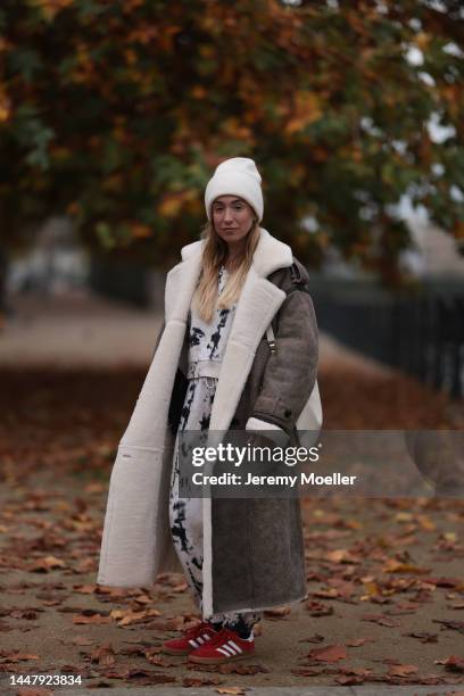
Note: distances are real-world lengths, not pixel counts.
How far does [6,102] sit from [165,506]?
10.3 metres

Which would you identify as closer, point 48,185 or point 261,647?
point 261,647

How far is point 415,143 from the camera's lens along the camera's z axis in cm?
2044

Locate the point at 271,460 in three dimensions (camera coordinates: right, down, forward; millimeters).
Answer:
(142, 405, 8984)

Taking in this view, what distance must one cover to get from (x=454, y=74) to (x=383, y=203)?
3.47m

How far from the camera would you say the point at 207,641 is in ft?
31.2

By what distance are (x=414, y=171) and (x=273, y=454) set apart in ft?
35.0

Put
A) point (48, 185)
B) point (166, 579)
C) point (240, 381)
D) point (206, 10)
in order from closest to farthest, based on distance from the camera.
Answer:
point (240, 381) → point (166, 579) → point (206, 10) → point (48, 185)

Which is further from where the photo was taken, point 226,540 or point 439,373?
point 439,373

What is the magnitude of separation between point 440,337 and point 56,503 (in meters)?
20.0

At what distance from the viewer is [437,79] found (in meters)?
19.1

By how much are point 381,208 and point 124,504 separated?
15085 millimetres

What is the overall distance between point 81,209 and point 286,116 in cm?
398

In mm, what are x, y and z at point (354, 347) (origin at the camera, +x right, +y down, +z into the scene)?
(3065, -14, 62250)

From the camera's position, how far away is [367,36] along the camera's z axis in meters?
19.4

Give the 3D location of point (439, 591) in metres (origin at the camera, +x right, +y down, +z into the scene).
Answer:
(1.04, 1.22, 12.41)

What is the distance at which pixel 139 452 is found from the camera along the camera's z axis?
9297mm

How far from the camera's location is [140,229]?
69.4 feet

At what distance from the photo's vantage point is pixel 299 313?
9.05m

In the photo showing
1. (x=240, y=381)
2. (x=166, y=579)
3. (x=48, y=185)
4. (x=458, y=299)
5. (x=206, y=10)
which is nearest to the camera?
(x=240, y=381)

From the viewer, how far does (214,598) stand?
356 inches

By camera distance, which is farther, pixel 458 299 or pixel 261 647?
pixel 458 299

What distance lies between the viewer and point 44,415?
92.6 ft
